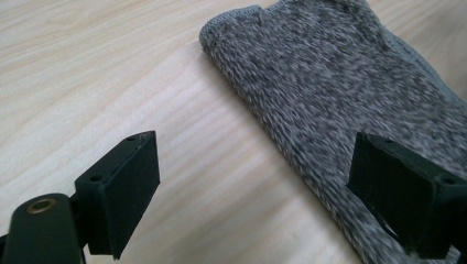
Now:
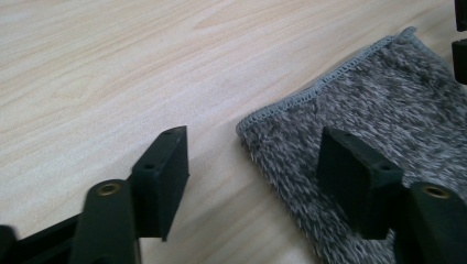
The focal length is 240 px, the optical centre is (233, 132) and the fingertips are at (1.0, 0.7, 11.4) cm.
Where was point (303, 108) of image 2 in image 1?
[249, 19]
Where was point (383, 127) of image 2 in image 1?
[315, 41]
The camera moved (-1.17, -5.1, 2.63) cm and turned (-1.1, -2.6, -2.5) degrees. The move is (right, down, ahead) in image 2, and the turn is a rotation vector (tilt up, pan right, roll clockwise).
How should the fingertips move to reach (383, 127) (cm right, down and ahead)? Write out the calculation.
Same point in image 1: (315, 41)
Lens distortion: small
Without the rotation = (315, 41) rotated by (1.1, 2.6, 2.5) degrees = (332, 38)
Shift in y = 38 - 127 = -89 px
Pixels from centre = 38 - 132 = -94 px
Depth = (focal length * move down - pixels from centre * move ahead) / shift = (240 * (-5.1) - (-94) * 2.63) / (-89) = (-1224 - (-247.22)) / (-89) = -976.78 / (-89) = 11.0 cm
Right of the camera = (x - centre x) * depth / focal length = (383 - 233) * 11.0 / 240 = 6.9 cm
Down from the camera = (y - centre y) * depth / focal length = (127 - 132) * 11.0 / 240 = -0.2 cm
Offset = (right, down, depth) - fingertips = (6.9, -0.2, 11.0) - (1.0, 0.7, 11.4) = (5.9, -0.9, -0.4) cm
Would closing now pinch that exact spot? no
